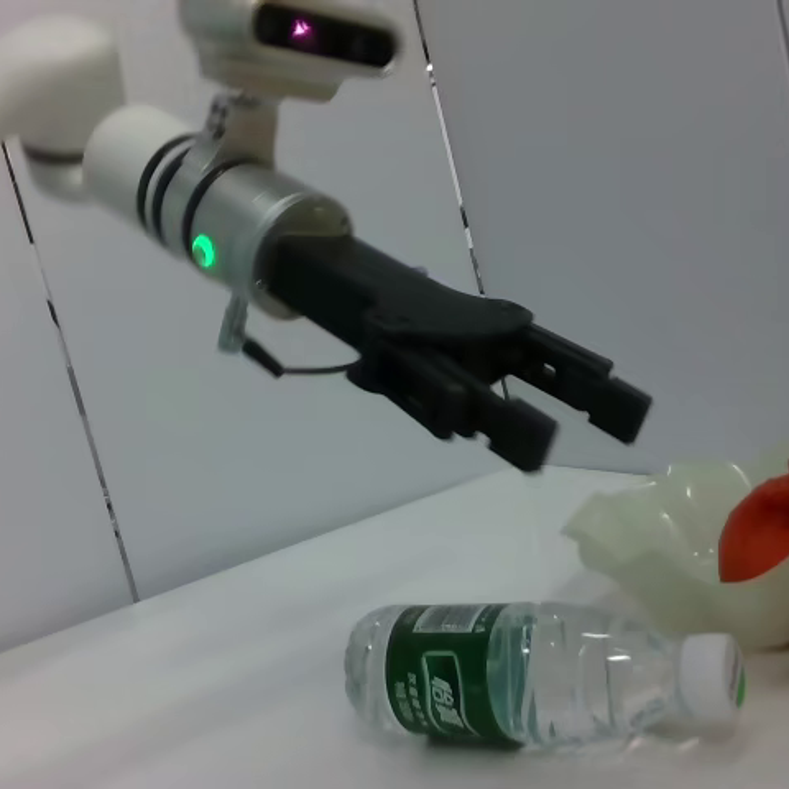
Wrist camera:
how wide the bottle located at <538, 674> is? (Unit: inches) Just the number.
2.4

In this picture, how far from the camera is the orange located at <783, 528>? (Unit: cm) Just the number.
48.8

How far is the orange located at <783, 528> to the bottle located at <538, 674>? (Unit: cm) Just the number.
15.6

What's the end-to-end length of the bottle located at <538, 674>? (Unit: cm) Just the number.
17.7

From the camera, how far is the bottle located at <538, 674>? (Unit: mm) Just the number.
420

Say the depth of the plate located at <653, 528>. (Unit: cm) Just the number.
60.4

